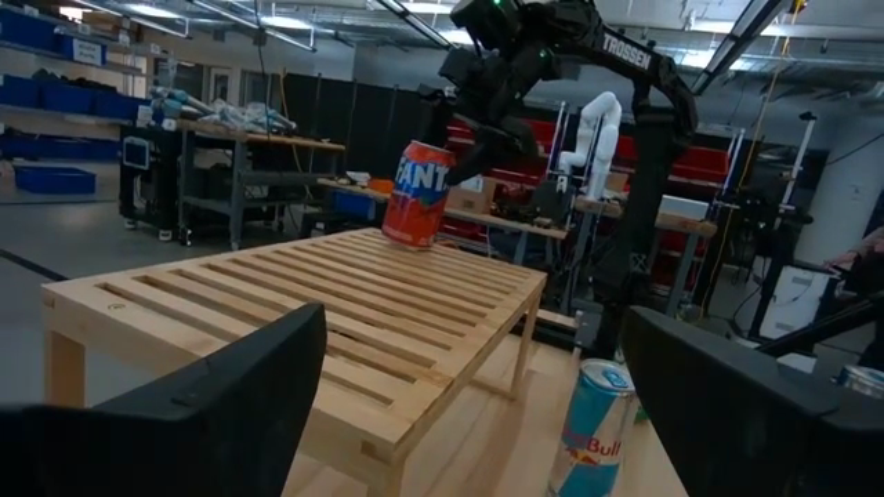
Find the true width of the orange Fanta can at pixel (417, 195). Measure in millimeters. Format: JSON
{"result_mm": 64}
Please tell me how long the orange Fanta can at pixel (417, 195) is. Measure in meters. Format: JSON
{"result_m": 0.120}
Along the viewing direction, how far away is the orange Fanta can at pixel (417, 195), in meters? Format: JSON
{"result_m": 0.520}
